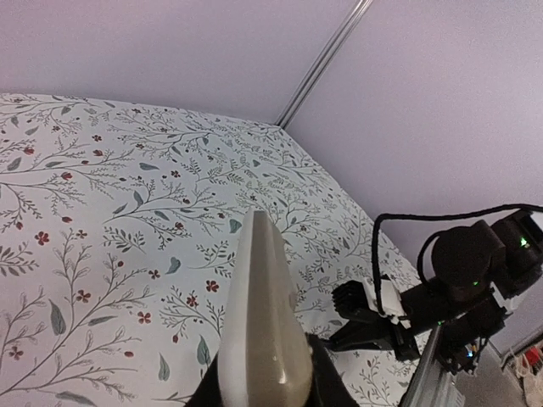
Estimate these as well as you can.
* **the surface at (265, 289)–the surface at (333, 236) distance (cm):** 49.9
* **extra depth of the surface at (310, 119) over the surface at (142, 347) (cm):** 67.9
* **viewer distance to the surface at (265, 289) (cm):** 7.6
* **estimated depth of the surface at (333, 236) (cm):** 55.6
